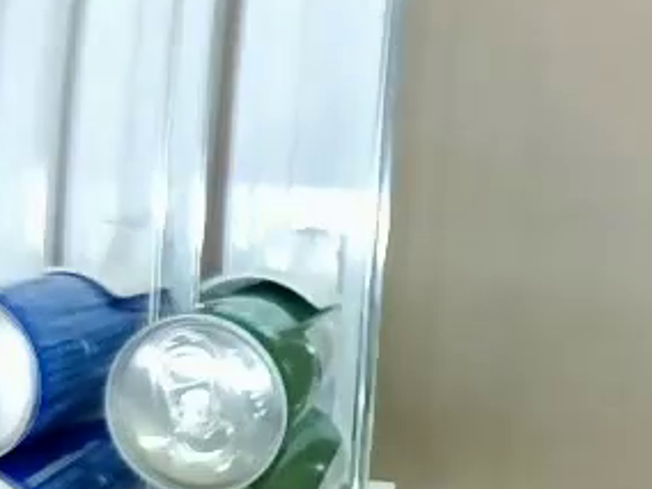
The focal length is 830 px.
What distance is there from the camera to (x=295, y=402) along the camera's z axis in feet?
0.751

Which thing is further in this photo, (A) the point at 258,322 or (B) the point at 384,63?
(B) the point at 384,63

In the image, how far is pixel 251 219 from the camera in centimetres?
34.8

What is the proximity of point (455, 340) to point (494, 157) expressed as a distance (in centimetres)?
7.9

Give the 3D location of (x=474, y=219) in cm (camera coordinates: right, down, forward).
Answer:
(6.1, -1.1, 34.4)

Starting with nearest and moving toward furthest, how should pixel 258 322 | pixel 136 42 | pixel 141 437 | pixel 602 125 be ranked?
pixel 141 437
pixel 258 322
pixel 602 125
pixel 136 42

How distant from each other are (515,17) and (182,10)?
0.142m

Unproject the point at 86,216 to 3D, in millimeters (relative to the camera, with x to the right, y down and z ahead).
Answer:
(-106, -14, 361)

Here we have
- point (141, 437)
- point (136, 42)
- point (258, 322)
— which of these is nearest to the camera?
point (141, 437)

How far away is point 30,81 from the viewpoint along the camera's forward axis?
36.5cm

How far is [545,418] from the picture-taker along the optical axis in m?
0.343

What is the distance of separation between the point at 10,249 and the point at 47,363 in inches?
6.05

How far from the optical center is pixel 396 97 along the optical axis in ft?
1.133

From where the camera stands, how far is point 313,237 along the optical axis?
34.4cm

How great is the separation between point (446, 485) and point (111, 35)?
24.9 centimetres

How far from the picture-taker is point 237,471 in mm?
215

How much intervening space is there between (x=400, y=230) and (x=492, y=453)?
0.104 m

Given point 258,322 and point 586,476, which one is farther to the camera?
point 586,476

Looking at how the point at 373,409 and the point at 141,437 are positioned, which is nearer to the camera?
the point at 141,437

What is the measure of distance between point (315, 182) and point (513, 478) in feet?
0.503

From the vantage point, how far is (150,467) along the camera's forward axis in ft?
0.714

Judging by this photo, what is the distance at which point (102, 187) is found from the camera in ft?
1.179

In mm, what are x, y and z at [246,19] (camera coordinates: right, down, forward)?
(-34, -97, 349)
